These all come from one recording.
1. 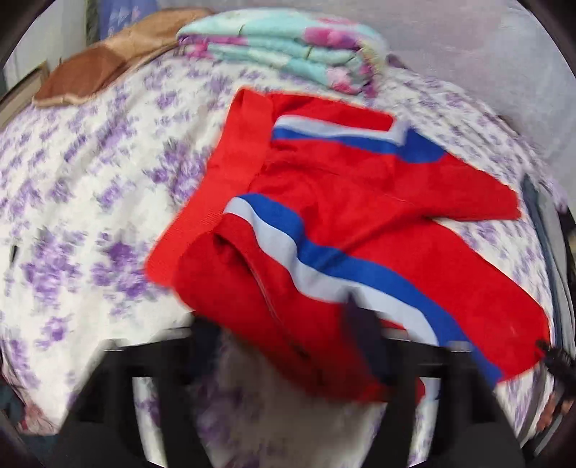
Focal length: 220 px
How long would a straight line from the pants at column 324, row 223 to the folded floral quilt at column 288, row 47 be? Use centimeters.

35.9 centimetres.

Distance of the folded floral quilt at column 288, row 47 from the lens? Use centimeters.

29.1 centimetres.

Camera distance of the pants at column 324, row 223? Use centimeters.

15.7 centimetres.

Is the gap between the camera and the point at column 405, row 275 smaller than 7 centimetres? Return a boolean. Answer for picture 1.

False

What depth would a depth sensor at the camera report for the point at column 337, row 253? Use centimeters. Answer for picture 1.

14.9 centimetres.

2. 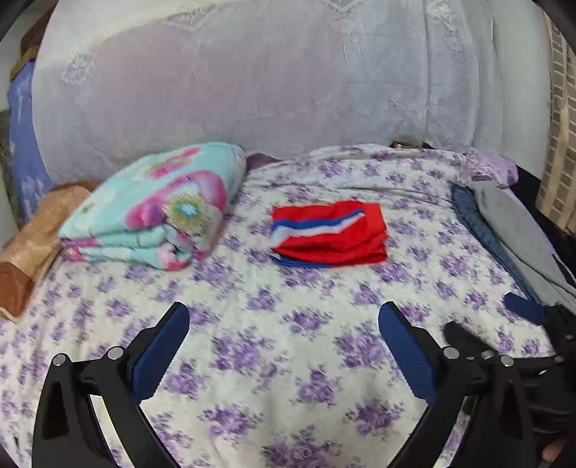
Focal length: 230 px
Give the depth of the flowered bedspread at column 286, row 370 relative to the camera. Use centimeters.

24.5 centimetres.

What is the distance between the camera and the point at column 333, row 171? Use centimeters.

63.0 centimetres.

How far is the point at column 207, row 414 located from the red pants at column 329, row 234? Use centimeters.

34.3 centimetres.

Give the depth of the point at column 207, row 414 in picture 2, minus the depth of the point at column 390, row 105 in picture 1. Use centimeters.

-17.3 centimetres.

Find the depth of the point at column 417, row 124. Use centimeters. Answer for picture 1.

35.9 centimetres.

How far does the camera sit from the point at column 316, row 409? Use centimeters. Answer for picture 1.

10.2 centimetres.

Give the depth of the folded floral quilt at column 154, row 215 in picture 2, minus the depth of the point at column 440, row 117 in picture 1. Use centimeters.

-8.4 centimetres.

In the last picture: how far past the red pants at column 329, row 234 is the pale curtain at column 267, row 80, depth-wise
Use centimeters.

15.0 centimetres.

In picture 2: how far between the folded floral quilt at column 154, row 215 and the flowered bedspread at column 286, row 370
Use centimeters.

32.1 centimetres.

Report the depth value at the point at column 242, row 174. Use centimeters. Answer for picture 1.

17.3 centimetres.

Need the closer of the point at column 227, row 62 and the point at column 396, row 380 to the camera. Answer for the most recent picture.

The point at column 396, row 380.

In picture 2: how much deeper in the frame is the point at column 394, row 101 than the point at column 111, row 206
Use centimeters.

15.5 centimetres.

